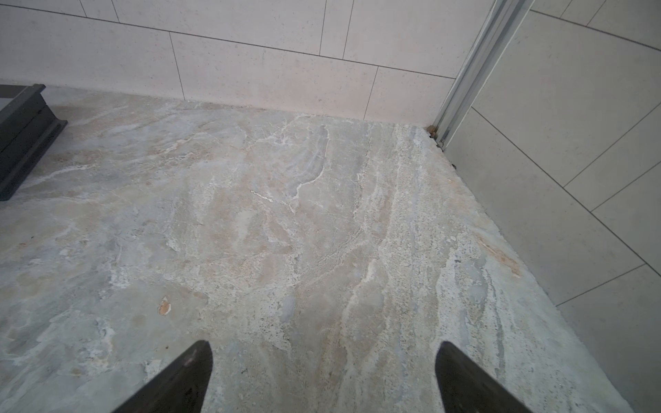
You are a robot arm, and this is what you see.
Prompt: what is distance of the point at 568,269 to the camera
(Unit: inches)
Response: Close to 10.2 in.

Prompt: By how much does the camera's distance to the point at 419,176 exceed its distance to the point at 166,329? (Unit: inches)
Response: It's 6.6 in farther away.

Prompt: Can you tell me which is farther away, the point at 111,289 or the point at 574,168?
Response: Farther: the point at 574,168

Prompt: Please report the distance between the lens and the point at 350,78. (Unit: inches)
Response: Looks like 15.0 in.

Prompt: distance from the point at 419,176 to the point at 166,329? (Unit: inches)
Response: 12.7 in or so.

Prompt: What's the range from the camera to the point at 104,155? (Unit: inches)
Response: I'd estimate 10.2 in.

